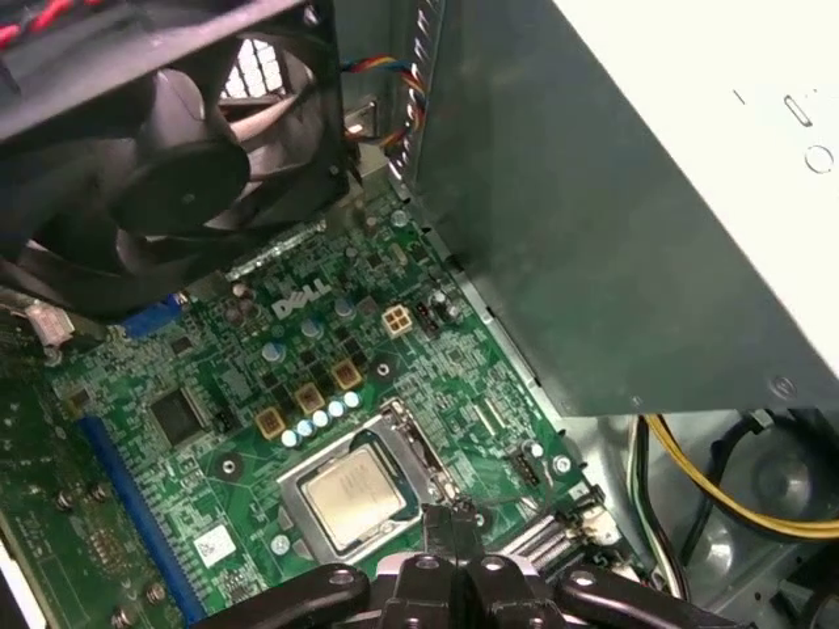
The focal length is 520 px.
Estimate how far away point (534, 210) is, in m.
0.160
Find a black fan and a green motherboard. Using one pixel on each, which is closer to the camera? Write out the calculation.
Black fan: pixel (140, 182), depth ≈ 12.2 cm
Green motherboard: pixel (324, 392), depth ≈ 22.2 cm
Depths: 12.2 < 22.2
Closer to the camera: black fan
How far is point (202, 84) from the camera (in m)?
0.117
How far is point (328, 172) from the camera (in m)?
0.170
